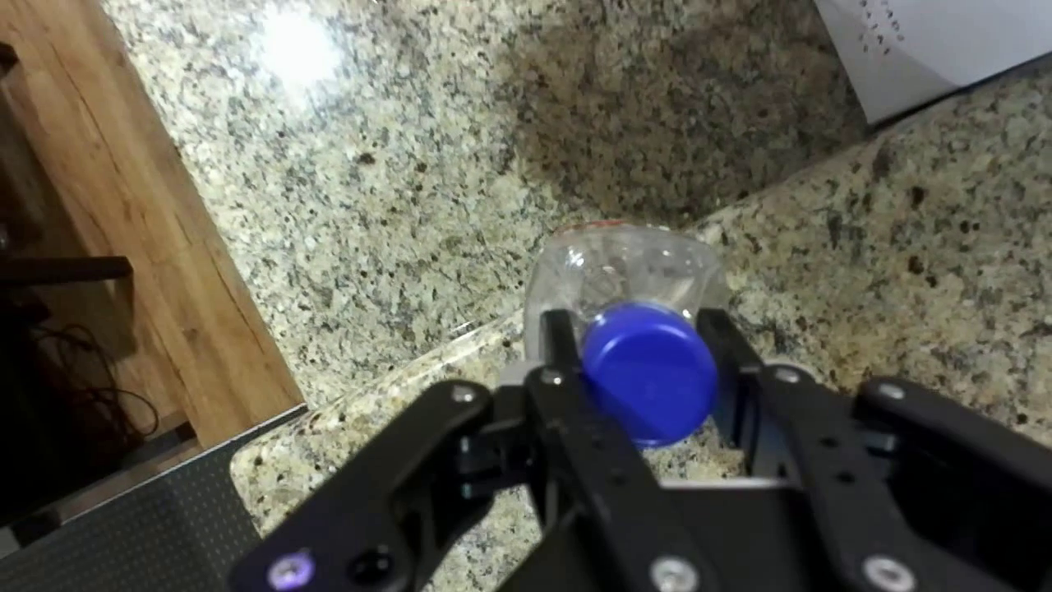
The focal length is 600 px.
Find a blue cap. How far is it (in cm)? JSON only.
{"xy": [648, 360], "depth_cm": 13.8}
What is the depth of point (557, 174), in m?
0.434
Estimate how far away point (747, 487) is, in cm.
9.6
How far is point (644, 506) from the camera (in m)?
0.081
